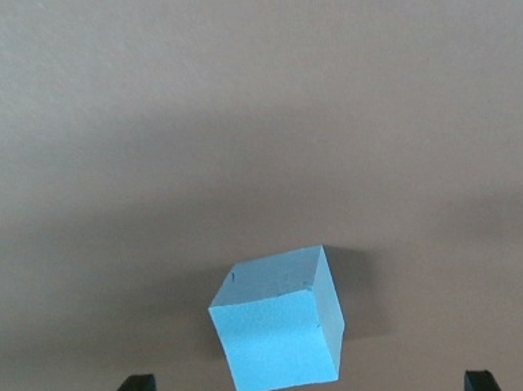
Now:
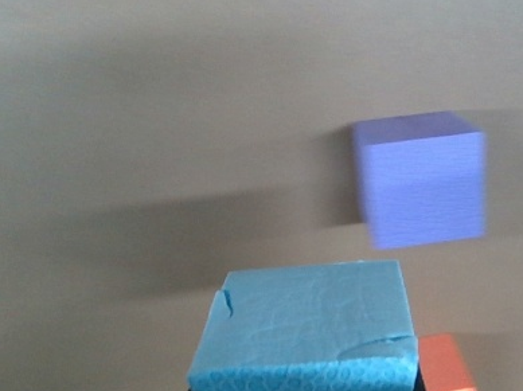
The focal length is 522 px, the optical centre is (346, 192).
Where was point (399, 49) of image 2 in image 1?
out of view
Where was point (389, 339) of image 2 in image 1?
moved
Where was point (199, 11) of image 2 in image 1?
out of view
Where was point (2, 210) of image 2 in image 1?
[473, 79]
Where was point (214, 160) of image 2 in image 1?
out of view
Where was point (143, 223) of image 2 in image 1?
out of view
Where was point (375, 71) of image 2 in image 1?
out of view
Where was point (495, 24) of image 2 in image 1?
out of view
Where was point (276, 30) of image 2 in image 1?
out of view
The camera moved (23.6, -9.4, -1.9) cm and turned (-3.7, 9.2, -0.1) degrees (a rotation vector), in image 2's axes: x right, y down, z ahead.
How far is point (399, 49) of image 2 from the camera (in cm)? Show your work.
Match in image 1: out of view, so can't triangulate
Depth: about 30.6 cm
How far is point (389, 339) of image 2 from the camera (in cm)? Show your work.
Match in image 1: it moved, so can't triangulate
Depth: about 13.9 cm
